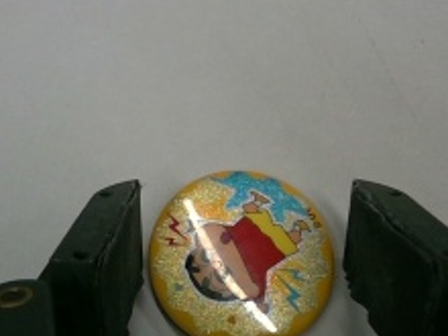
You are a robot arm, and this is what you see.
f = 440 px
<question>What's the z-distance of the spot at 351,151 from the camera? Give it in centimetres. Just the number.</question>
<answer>12.4</answer>
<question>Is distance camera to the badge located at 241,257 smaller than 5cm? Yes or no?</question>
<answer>no</answer>
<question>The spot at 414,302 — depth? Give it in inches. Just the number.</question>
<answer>2.7</answer>
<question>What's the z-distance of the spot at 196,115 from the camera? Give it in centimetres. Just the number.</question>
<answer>12.8</answer>
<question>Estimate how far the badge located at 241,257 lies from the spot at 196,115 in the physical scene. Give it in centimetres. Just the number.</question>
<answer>4.5</answer>
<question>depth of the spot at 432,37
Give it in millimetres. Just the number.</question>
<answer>142</answer>
